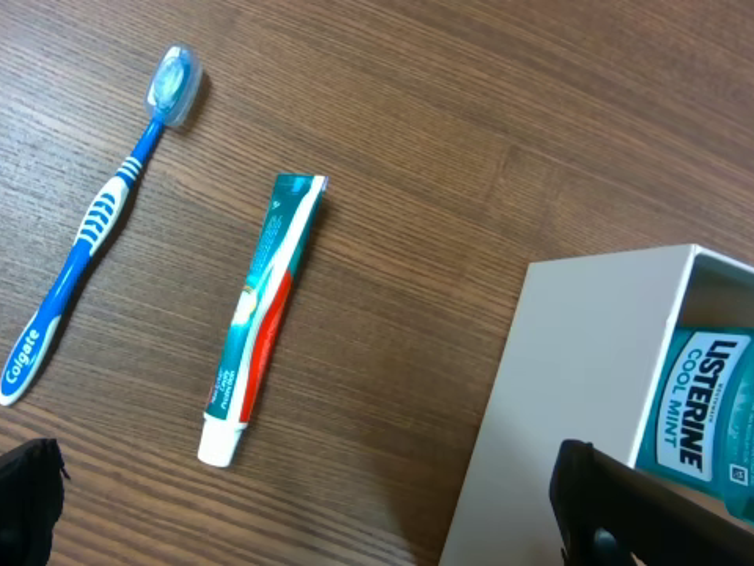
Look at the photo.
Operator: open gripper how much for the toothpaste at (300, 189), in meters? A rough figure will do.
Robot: 0.02 meters.
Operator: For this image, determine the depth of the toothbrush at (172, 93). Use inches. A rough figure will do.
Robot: 9 inches.
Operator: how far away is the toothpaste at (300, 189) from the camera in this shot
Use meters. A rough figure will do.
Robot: 0.24 meters.
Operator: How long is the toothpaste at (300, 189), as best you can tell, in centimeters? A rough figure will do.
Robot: 14 centimeters.
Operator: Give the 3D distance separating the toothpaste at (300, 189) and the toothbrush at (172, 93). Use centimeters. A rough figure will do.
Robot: 7 centimeters.
